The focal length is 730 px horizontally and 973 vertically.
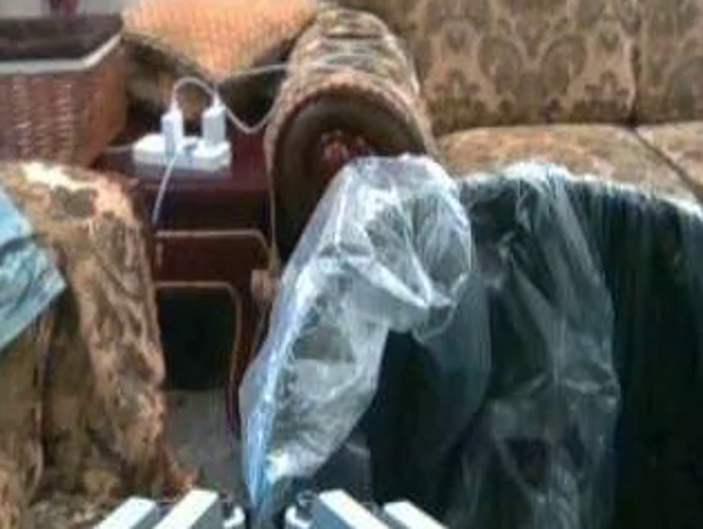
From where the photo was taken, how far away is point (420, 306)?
228 mm

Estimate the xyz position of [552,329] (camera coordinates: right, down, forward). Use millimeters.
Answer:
(67, 16, 266)

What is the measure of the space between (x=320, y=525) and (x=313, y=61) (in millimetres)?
1360

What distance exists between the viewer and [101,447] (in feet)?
2.83

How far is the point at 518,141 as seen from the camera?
181.6cm

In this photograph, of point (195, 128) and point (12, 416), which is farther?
point (195, 128)

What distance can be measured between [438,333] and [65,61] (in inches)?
54.26

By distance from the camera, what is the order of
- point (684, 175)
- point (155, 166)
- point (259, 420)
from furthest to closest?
point (684, 175) → point (155, 166) → point (259, 420)

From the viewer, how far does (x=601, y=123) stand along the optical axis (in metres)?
1.93

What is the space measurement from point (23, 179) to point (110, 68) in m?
0.68

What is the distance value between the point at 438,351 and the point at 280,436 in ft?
0.24

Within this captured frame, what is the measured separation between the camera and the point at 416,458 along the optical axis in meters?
0.25

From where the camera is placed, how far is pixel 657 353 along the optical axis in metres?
0.28

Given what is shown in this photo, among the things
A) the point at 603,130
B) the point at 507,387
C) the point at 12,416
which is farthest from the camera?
the point at 603,130

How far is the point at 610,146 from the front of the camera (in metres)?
1.79

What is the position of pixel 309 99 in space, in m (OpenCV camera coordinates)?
(-0.086, -0.235, 1.363)

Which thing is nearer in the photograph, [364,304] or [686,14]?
[364,304]

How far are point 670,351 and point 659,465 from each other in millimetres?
30

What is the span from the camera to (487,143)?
1.80 metres

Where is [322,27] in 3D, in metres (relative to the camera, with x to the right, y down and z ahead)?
(-0.077, -0.425, 1.726)

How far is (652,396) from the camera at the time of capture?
277mm

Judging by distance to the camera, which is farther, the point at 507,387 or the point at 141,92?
the point at 141,92

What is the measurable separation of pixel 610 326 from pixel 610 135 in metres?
1.68
